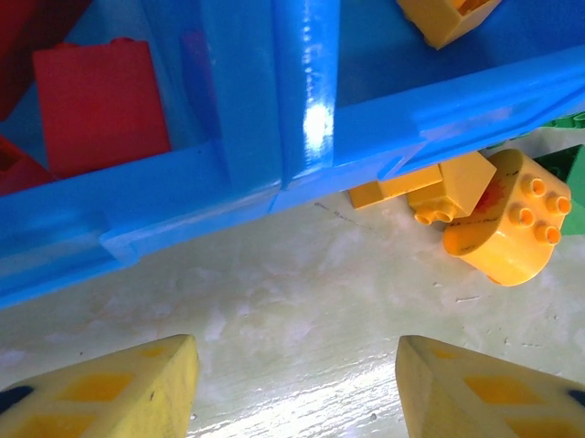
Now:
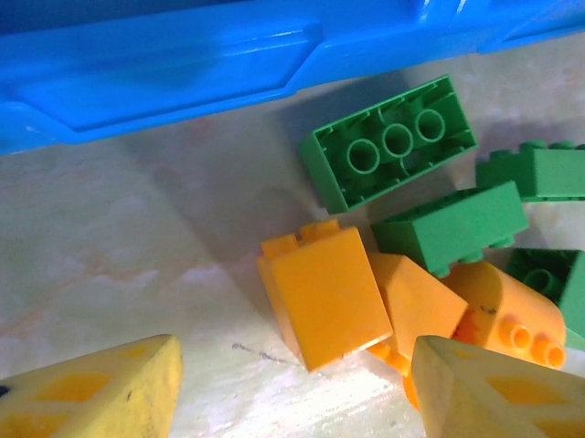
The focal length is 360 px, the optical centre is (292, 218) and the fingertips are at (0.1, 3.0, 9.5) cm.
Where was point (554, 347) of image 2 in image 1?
[562, 198]
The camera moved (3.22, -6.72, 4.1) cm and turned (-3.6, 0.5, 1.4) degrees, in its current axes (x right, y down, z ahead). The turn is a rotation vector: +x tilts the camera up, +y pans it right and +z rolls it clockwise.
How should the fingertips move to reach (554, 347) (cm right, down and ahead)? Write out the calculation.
Same point in image 1: (562, 198)
Lens distortion: small
With the camera's turn undone = (562, 198) rotated by (3.6, -0.5, -1.4) degrees = (558, 169)
Shift in y = 169 - 347 = -178 px
Pixels from centre = 169 - 218 = -49 px
Depth = (focal length * move down - pixels from centre * move ahead) / shift = (360 * (-6.72) - (-49) * 4.1) / (-178) = (-2419.2 - (-200.9)) / (-178) = -2218.3 / (-178) = 12.5 cm
Right of the camera = (x - centre x) * depth / focal length = (554 - 292) * 12.5 / 360 = 9.1 cm
Down from the camera = (y - centre y) * depth / focal length = (347 - 218) * 12.5 / 360 = 4.5 cm
From the fingertips = (right, down, depth) - fingertips = (9.1, 4.5, 12.5) - (0.1, 3.0, 9.5) = (9.0, 1.5, 3.0) cm
If I closed now, would that point be between the fingertips? no
